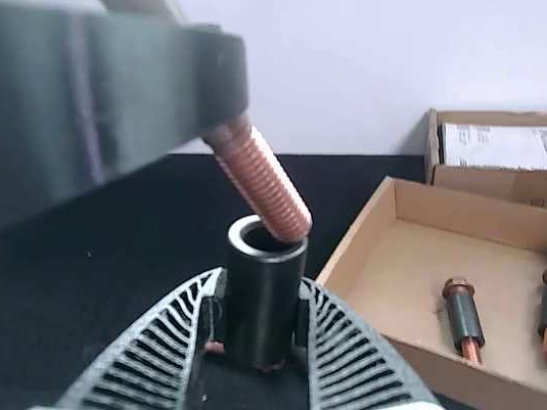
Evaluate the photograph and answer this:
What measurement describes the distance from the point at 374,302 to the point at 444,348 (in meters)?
0.06

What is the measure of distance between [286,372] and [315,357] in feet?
0.70

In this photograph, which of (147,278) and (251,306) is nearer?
(251,306)

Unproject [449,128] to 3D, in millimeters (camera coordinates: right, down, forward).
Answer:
(168, -73, 445)

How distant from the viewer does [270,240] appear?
120mm

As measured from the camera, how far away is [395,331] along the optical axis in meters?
0.30

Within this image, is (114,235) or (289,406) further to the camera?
(114,235)

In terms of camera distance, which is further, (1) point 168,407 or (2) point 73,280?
(2) point 73,280

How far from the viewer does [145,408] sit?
3.27 inches

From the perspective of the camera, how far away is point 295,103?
18.84 inches

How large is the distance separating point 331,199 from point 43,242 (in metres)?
0.27

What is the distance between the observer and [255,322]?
0.12 metres

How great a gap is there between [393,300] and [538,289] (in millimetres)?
98

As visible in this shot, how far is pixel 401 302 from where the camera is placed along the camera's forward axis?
324mm

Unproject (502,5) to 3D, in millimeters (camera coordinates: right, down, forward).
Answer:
(195, -170, 398)

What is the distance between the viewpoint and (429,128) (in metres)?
0.43

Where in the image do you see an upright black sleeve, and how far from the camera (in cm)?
(263, 301), 11.5 cm

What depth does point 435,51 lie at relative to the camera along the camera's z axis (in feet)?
1.41
